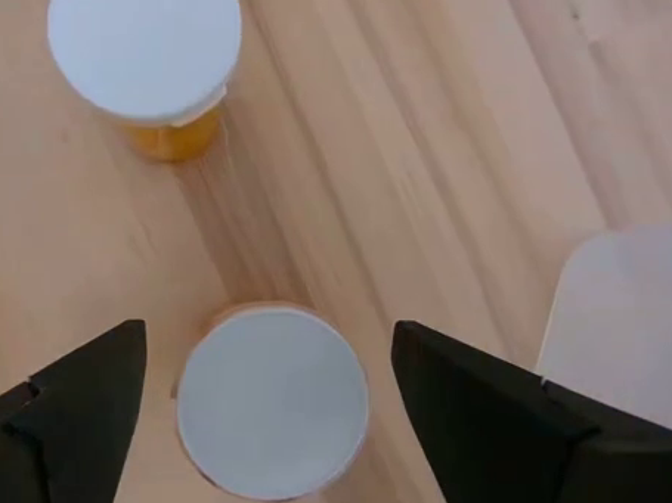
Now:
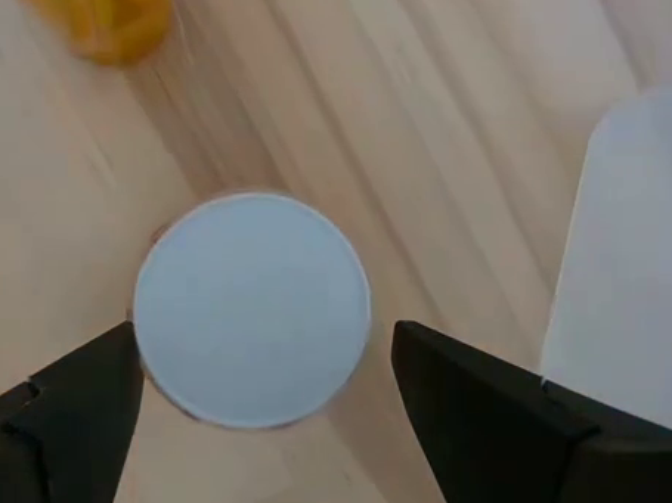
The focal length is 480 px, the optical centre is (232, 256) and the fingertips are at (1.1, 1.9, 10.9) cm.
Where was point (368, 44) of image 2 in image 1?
[381, 166]
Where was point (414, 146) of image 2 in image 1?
[413, 253]
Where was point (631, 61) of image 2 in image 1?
[602, 204]
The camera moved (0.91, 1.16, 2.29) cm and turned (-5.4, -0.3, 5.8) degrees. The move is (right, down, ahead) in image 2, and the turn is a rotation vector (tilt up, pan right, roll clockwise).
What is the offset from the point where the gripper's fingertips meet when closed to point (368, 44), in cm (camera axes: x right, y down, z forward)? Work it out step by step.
Match in image 1: (381, 166)
Lens distortion: small
Without the rotation = (381, 166) rotated by (5.4, 0.3, -5.8) degrees = (375, 103)
Shift in y = 103 - 44 = 59 px
Pixels from centre = 103 - 256 = -153 px
Depth = (focal length * move down - pixels from centre * move ahead) / shift = (480 * 1.16 - (-153) * 2.29) / 59 = (556.8 - (-350.37)) / 59 = 907.17 / 59 = 15.4 cm
Right of the camera = (x - centre x) * depth / focal length = (368 - 232) * 15.4 / 480 = 4.4 cm
Down from the camera = (y - centre y) * depth / focal length = (44 - 256) * 15.4 / 480 = -6.8 cm
Offset = (right, down, depth) - fingertips = (4.4, -6.8, 15.4) - (1.1, 1.9, 10.9) = (3.3, -8.7, 4.5) cm
Between the fingers? no
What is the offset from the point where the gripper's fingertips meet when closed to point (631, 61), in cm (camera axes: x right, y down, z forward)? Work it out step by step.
Match in image 1: (602, 204)
Lens distortion: small
Without the rotation = (602, 204) rotated by (5.4, 0.3, -5.8) degrees = (603, 119)
Shift in y = 119 - 61 = 58 px
Pixels from centre = 119 - 256 = -137 px
Depth = (focal length * move down - pixels from centre * move ahead) / shift = (480 * 1.16 - (-137) * 2.29) / 58 = (556.8 - (-313.73)) / 58 = 870.53 / 58 = 15.0 cm
Right of the camera ~ 12.7 cm
Down from the camera ~ -6.2 cm
Offset = (right, down, depth) - fingertips = (12.7, -6.2, 15.0) - (1.1, 1.9, 10.9) = (11.6, -8.1, 4.1) cm
Between the fingers? no
